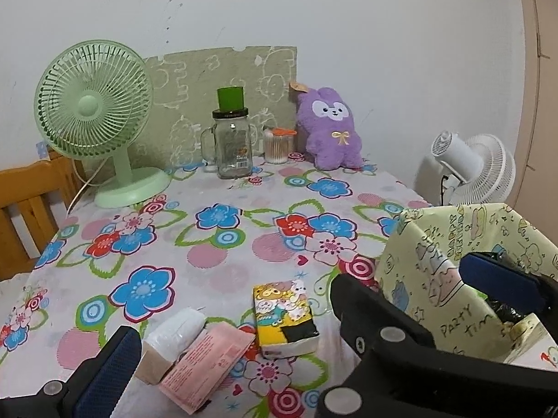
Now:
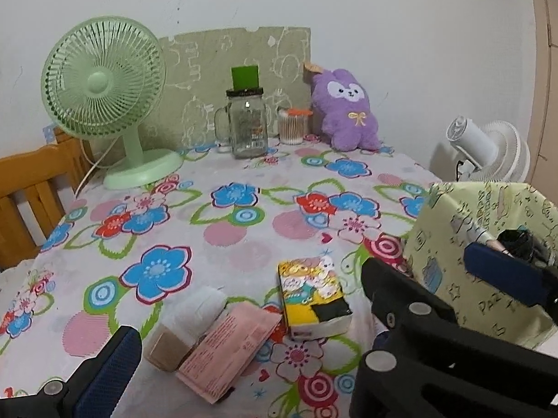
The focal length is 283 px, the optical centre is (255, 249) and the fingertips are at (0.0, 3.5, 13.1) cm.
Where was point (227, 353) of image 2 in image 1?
[204, 369]
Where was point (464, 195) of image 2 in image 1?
[434, 219]
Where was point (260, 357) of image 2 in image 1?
[235, 373]
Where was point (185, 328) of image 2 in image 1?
[167, 346]
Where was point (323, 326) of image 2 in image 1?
[291, 346]
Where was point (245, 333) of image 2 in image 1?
[220, 351]
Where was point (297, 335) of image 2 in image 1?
[268, 354]
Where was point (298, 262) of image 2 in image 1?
[272, 286]
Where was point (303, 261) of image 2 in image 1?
[276, 285]
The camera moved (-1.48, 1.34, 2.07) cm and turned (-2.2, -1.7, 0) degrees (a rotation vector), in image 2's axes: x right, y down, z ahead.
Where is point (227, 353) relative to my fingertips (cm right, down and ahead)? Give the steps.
Match in image 1: (204, 369)
Lens distortion: too large to triangulate
Estimated depth ~ 20.1 cm
Right of the camera ~ -2.1 cm
Down from the camera ~ 7.8 cm
Offset = (right, down, depth) - fingertips = (-2.1, 7.8, 20.1) - (0.0, 3.5, 13.1) = (-2.1, 4.3, 7.0) cm
Between the fingers? no
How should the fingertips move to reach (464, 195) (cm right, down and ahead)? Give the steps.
Match in image 1: (434, 219)
Lens distortion: too large to triangulate
Estimated depth ~ 21.1 cm
Right of the camera ~ 19.9 cm
Down from the camera ~ -5.2 cm
Offset = (right, down, depth) - fingertips = (19.9, -5.2, 21.1) - (0.0, 3.5, 13.1) = (19.9, -8.7, 8.0) cm
Between the fingers? no
